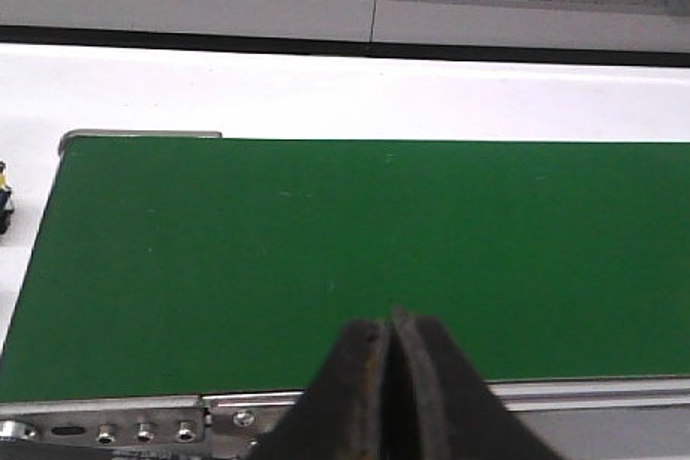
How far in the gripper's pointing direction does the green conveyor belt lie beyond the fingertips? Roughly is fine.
20 centimetres.

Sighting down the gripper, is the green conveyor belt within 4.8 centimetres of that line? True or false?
False.

